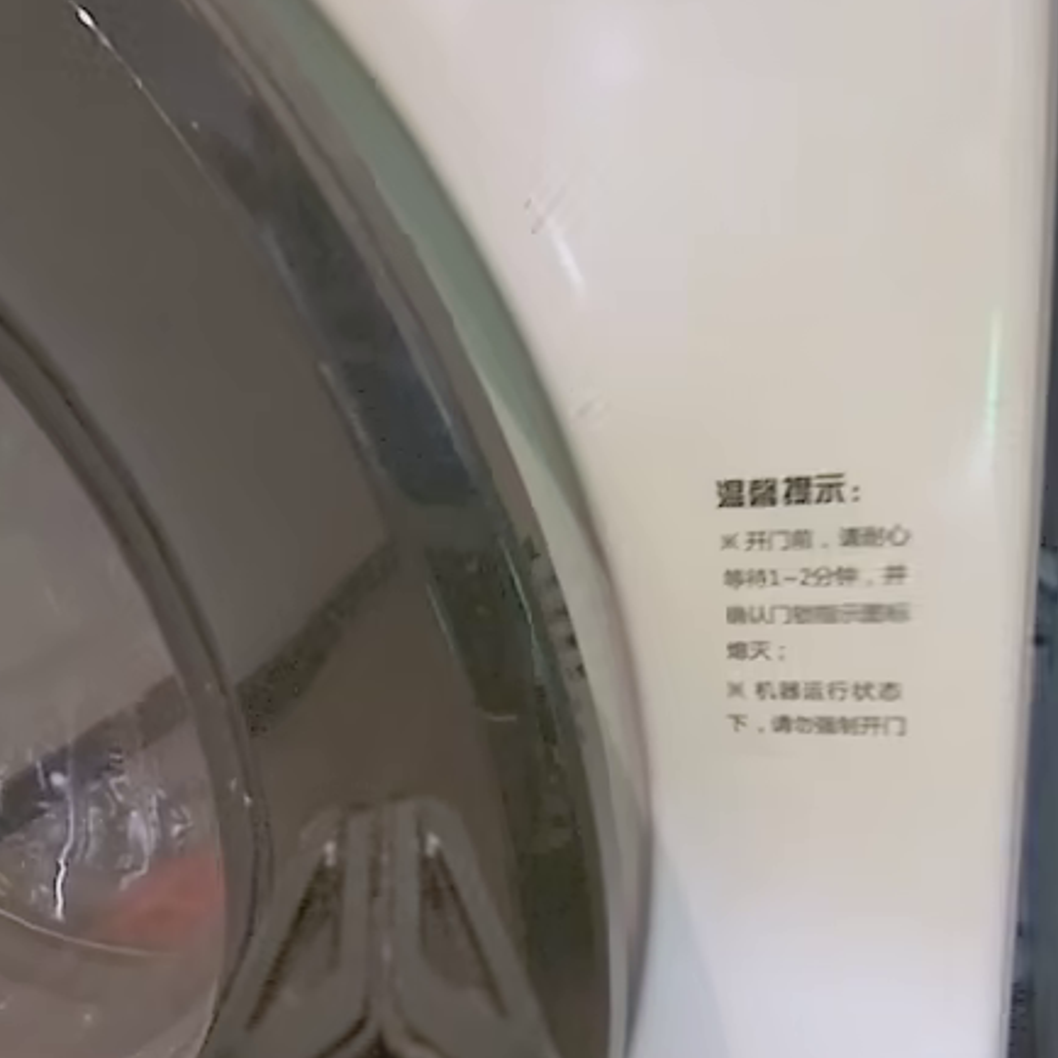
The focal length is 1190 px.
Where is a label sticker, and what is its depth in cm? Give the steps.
Location: (815, 591)
Edges: (719, 612), (914, 606)
Apparent span = √((914 - 719)² + (612 - 606)²) = 195 px
Actual span ≈ 3.0 cm
Distance from the camera = focal length × actual span / apparent span = 1190 × 3.0 / 195 = 18.3 cm
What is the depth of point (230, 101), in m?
0.165
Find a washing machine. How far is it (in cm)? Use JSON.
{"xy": [88, 318], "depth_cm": 19.0}
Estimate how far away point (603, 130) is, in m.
0.173
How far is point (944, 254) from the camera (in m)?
0.163
